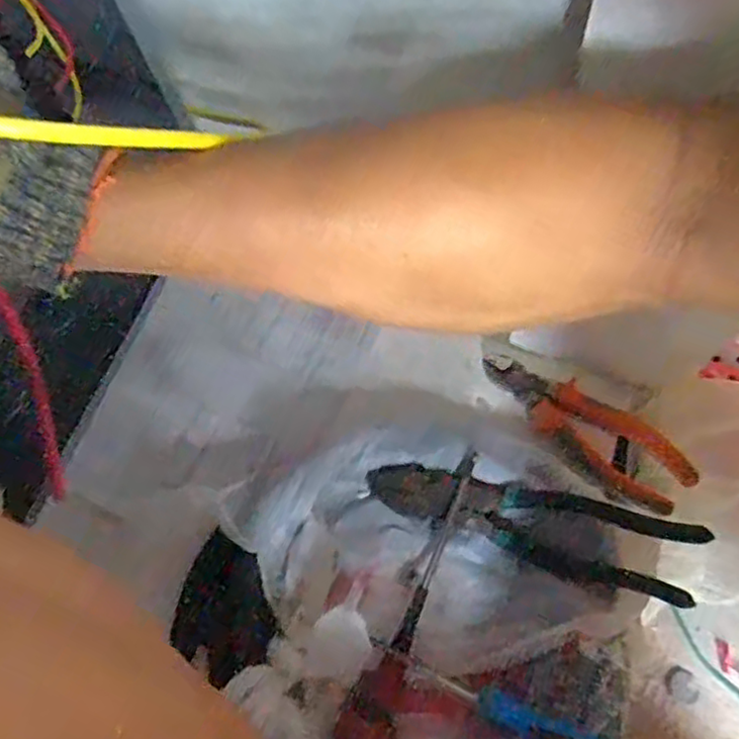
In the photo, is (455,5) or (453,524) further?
(453,524)

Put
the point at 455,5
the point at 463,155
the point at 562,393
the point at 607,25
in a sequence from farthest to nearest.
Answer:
the point at 562,393, the point at 455,5, the point at 607,25, the point at 463,155

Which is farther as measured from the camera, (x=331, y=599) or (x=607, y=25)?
(x=331, y=599)

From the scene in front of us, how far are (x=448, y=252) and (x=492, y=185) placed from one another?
1.11 inches

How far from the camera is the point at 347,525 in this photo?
51.1 cm

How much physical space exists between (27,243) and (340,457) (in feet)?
1.10

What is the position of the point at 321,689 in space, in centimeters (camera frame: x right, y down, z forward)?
(-3.3, 22.3, 46.4)

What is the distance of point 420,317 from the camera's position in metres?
0.26

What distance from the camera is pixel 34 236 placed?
0.21 m

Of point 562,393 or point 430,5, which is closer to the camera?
point 430,5

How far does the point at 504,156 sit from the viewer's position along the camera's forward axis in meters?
0.22

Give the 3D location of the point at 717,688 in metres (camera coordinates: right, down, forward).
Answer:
(0.310, 0.285, 0.597)

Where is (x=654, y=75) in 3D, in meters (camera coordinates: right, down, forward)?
(0.123, -0.126, 0.284)

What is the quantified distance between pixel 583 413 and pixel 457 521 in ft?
0.46

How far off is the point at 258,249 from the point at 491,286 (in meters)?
0.09

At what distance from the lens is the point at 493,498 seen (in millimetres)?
507

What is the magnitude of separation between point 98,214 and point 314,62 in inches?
9.83

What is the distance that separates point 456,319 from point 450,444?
0.27 meters

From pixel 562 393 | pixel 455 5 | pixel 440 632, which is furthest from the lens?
pixel 562 393

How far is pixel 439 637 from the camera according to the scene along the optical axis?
479 millimetres

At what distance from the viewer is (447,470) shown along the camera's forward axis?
516 millimetres

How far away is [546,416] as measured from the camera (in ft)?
1.78

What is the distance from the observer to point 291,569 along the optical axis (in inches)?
19.50
